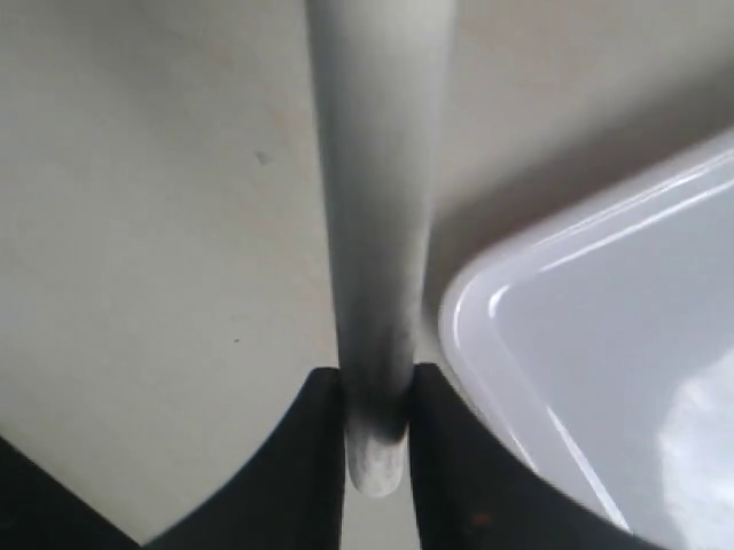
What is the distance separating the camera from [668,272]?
187 millimetres

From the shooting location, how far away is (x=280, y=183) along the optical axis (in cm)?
20.1

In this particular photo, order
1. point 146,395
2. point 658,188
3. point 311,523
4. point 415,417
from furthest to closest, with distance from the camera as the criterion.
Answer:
1. point 146,395
2. point 658,188
3. point 415,417
4. point 311,523

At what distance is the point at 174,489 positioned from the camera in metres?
0.259

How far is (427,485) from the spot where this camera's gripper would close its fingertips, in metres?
0.029

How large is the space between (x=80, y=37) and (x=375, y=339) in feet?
0.556

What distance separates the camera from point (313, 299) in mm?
213

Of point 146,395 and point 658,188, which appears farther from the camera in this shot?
point 146,395

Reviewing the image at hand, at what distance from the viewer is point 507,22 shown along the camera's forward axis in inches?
6.92

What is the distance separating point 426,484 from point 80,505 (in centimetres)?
24.4

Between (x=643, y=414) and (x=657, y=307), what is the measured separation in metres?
0.042

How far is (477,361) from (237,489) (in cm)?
14.5

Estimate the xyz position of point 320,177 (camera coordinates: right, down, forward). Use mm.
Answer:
(-16, -27, 197)

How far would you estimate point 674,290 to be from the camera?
188 millimetres

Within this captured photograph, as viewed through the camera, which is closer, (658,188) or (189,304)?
(658,188)

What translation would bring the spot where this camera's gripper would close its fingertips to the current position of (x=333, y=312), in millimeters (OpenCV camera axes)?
(-14, -12, 93)

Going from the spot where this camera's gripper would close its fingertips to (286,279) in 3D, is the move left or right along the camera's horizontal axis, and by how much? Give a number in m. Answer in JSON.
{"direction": "left", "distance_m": 0.031}

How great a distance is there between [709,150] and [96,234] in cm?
21.5

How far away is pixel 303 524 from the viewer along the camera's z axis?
0.216 ft

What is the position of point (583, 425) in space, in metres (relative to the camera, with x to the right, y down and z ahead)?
(0.080, 0.063, 0.210)

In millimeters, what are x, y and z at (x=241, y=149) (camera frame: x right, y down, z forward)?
(-44, -37, 200)

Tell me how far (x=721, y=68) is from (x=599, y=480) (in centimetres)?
15.0

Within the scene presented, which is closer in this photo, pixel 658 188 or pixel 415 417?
pixel 415 417

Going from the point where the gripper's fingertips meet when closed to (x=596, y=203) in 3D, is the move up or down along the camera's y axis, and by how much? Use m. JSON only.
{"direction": "up", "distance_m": 0.050}

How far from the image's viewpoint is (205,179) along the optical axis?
20.6 cm

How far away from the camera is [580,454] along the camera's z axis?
0.703 ft

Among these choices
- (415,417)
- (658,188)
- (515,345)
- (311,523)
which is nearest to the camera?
(311,523)
